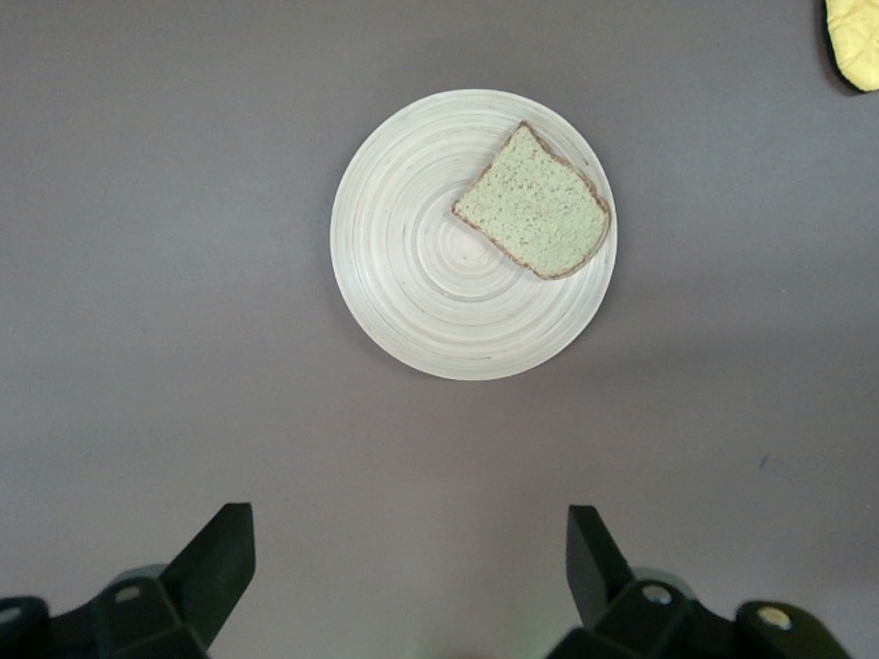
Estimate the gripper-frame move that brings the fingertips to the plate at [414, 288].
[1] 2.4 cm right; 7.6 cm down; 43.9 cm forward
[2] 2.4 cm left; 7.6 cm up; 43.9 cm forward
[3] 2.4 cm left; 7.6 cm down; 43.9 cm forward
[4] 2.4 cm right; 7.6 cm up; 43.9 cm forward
2
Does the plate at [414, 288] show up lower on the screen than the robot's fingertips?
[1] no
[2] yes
1
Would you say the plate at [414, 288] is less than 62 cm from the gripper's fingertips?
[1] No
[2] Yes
2
